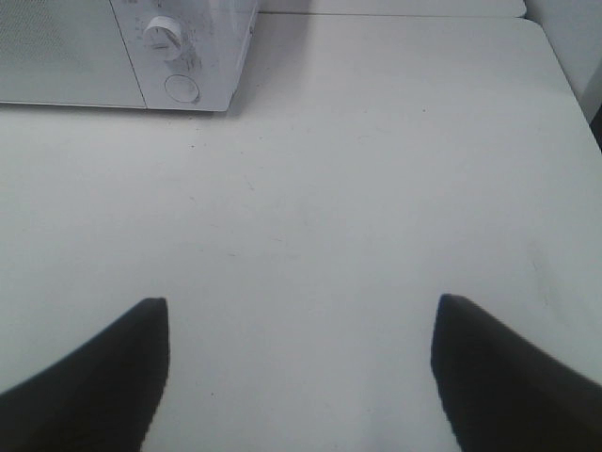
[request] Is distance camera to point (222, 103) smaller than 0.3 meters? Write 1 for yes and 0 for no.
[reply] 0
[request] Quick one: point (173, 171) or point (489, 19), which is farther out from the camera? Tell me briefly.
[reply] I'd go with point (489, 19).
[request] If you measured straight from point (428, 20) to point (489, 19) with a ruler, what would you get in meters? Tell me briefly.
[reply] Straight line: 0.088 meters.
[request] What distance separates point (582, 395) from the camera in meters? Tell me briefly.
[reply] Roughly 0.074 meters from the viewpoint.
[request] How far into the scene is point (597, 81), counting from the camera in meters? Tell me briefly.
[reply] The camera is 0.543 meters from point (597, 81).
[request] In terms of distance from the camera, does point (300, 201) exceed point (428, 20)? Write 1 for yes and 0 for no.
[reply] 0
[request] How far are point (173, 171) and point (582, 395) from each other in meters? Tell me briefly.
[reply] That's roughly 0.460 meters.
